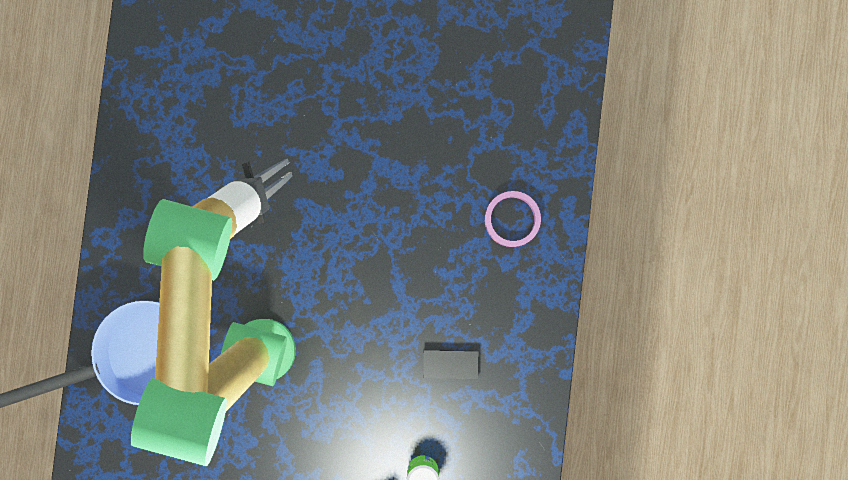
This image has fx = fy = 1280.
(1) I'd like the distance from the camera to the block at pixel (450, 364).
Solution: The block at pixel (450, 364) has a depth from the camera of 2.15m.
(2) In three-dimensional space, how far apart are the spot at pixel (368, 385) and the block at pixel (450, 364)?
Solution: From the spot at pixel (368, 385) to the block at pixel (450, 364) it is 0.15m.
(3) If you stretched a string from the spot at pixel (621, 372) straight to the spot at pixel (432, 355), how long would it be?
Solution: The spot at pixel (432, 355) lies at a distance from the spot at pixel (621, 372) of about 0.78m.
